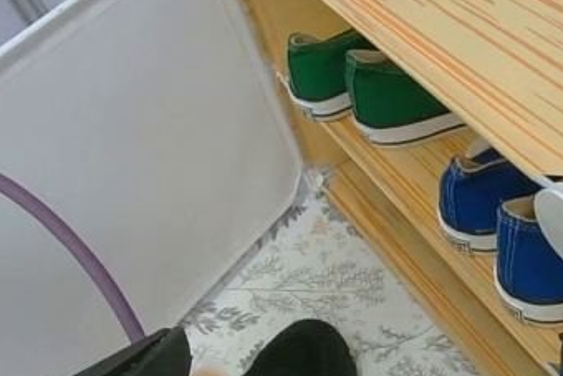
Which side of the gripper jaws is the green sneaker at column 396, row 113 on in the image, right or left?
right
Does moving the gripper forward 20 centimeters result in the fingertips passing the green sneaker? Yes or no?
no
